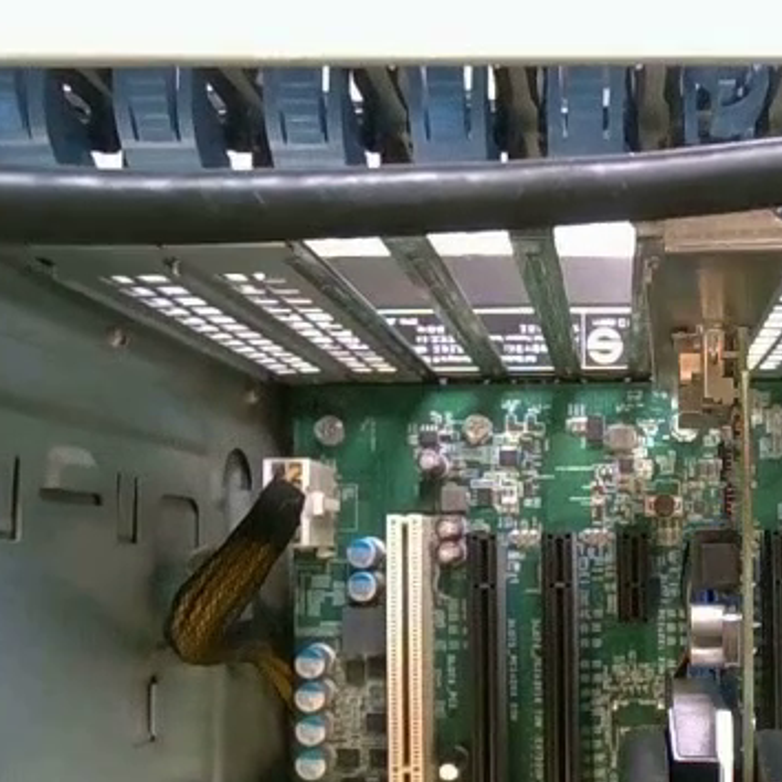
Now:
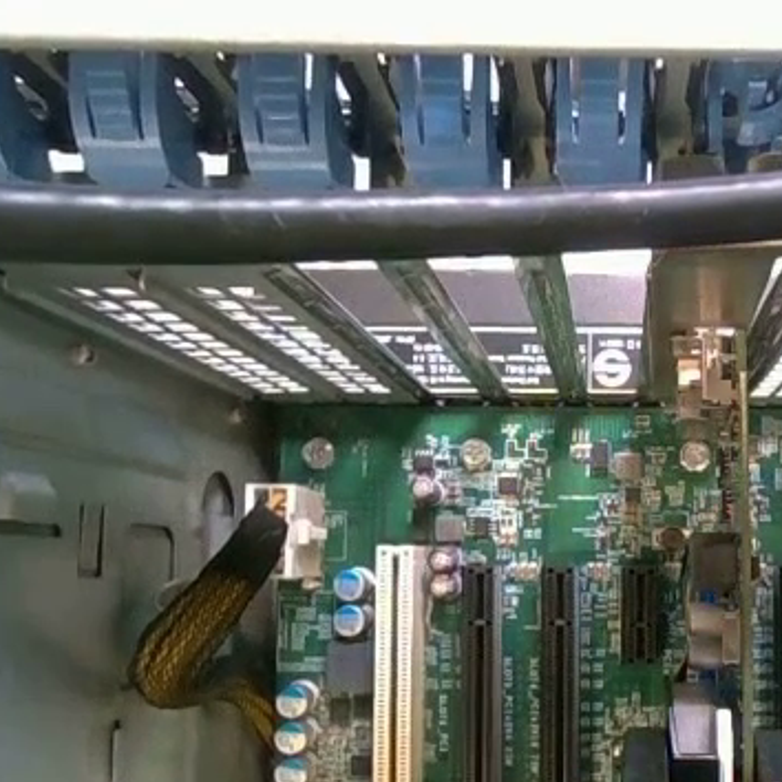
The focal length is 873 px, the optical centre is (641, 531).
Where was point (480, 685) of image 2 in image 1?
[486, 645]
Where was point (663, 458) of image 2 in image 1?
[654, 430]
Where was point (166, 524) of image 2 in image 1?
[192, 496]
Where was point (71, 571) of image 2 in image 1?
[111, 536]
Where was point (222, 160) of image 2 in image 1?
[247, 156]
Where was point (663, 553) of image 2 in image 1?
[656, 519]
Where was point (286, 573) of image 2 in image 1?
[303, 541]
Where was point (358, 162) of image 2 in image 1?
[371, 157]
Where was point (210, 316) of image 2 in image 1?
[233, 300]
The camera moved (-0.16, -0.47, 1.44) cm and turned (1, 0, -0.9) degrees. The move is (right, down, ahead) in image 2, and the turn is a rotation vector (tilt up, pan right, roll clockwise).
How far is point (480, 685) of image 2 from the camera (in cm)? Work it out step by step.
Same point in image 1: (486, 645)
Lens distortion: small
With the camera's turn undone = (486, 645) rotated by (-1, 0, 0.9) degrees = (484, 658)
Disparity in y = 658 - 685 = -27 px
Pixels from centre = 658 - 531 = 127 px
Depth = (focal length · move down - pixels from centre · move ahead) / disparity = (873 · (-0.47) - 127 · 1.44) / (-27) = (-410.31 - 182.88) / (-27) = -593.19 / (-27) = 22.0 cm
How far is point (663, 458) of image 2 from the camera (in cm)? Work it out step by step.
Same point in image 1: (654, 430)
Lens distortion: small
With the camera's turn undone = (654, 430) rotated by (-1, 0, 0.9) degrees = (655, 446)
Disparity in y = 446 - 458 = -12 px
Pixels from centre = 446 - 531 = -85 px
Depth = (focal length · move down - pixels from centre · move ahead) / disparity = (873 · (-0.47) - (-85) · 1.44) / (-12) = (-410.31 - (-122.4)) / (-12) = -287.91 / (-12) = 24.0 cm
